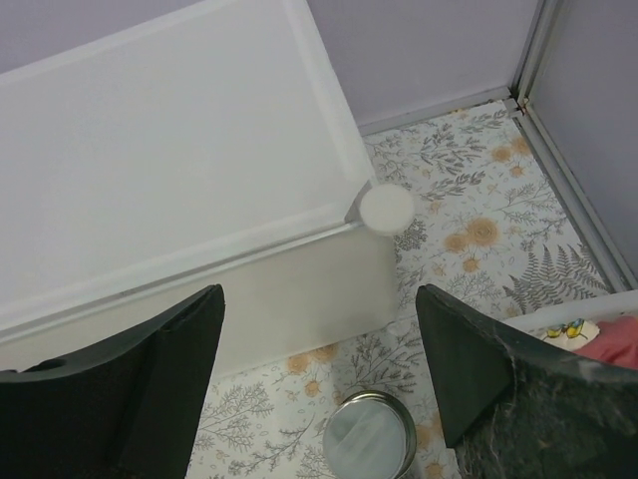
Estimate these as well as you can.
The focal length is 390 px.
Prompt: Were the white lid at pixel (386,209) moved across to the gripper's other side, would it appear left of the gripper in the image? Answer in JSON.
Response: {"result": "yes"}

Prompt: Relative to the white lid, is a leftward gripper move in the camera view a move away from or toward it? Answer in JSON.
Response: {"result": "away from"}

